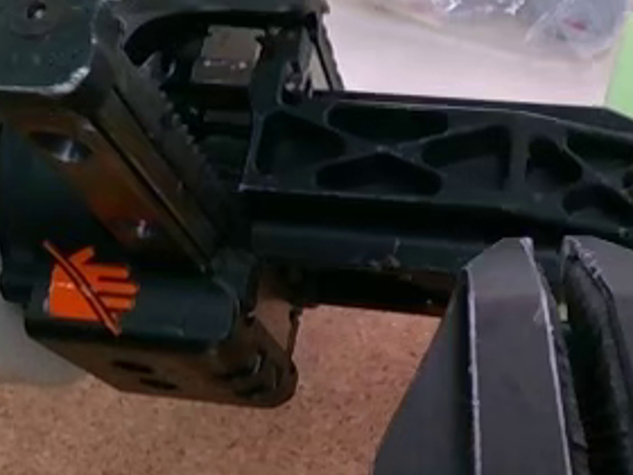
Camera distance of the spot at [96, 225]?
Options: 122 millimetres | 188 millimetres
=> 122 millimetres
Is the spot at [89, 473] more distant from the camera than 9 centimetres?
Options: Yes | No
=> Yes
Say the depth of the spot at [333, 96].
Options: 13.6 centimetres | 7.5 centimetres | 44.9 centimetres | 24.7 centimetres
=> 13.6 centimetres
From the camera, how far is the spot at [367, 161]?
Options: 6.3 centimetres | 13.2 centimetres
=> 13.2 centimetres
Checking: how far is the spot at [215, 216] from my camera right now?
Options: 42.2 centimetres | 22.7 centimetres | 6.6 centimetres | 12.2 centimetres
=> 12.2 centimetres
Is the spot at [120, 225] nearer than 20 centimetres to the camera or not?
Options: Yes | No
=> Yes
